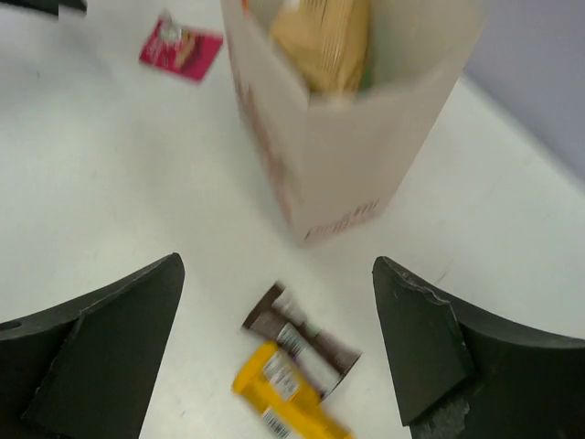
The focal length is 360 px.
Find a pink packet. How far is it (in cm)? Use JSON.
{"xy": [177, 49], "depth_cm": 52.2}
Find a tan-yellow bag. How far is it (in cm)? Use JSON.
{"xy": [324, 34], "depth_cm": 26.1}
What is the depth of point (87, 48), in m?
0.534
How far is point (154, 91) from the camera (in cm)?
50.4
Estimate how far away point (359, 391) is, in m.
0.371
